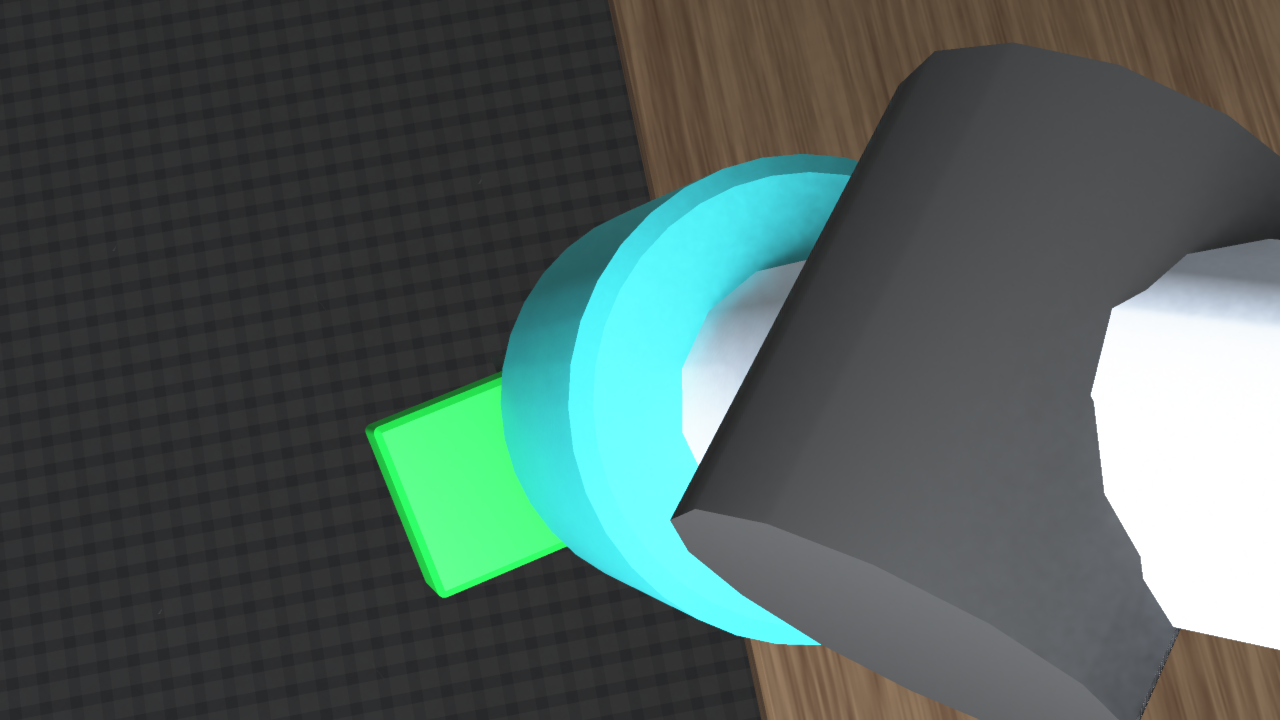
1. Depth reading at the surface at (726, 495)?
19.3 centimeters
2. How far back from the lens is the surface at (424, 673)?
137.0 centimeters
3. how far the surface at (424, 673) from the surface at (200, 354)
29.4 centimeters
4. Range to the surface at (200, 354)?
143.8 centimeters
